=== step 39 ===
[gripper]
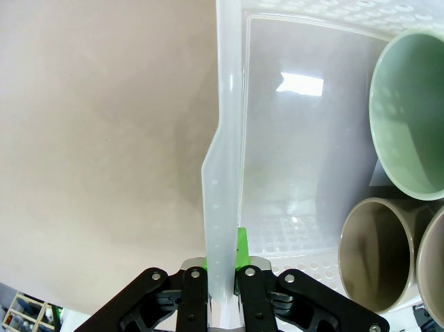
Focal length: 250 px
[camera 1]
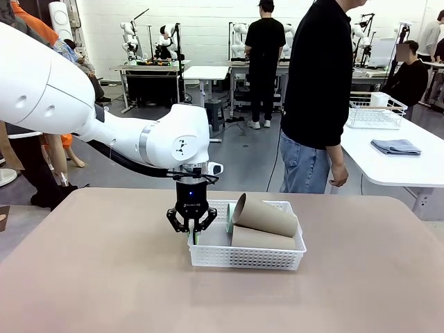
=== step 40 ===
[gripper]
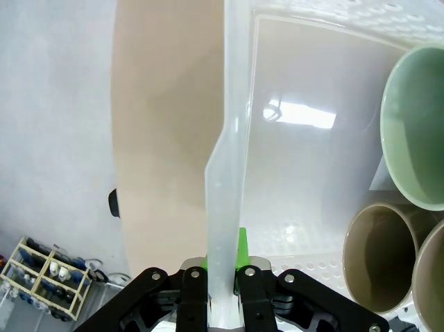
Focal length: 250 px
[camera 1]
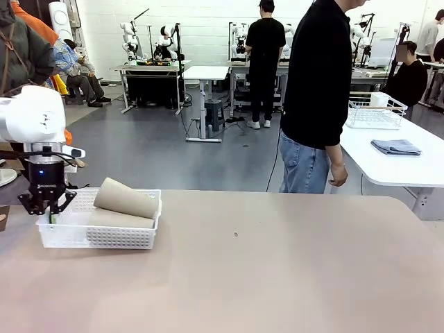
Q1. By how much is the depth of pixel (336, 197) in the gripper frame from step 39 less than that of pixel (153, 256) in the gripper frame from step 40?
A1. 4.5 inches

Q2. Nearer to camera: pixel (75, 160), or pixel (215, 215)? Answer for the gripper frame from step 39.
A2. pixel (215, 215)

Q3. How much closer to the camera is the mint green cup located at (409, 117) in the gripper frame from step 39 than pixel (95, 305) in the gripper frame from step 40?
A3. 77.4 inches

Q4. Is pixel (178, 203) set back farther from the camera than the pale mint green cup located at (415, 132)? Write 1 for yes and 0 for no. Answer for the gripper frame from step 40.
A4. 1

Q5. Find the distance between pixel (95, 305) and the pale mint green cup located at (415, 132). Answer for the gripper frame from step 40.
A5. about 111.4 inches

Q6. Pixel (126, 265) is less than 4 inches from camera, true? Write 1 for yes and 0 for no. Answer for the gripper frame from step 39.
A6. 0

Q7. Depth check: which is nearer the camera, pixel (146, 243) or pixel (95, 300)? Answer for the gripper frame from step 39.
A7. pixel (146, 243)

